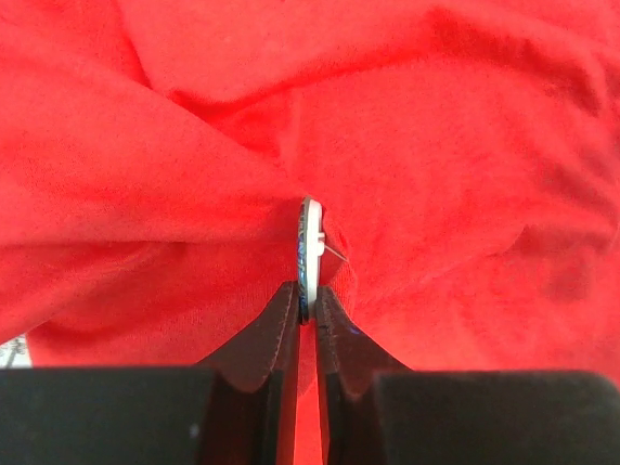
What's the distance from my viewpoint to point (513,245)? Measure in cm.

20.3

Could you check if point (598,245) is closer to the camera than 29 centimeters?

yes

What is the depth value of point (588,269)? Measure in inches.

8.4

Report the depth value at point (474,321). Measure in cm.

20.8

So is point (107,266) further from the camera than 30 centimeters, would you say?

no

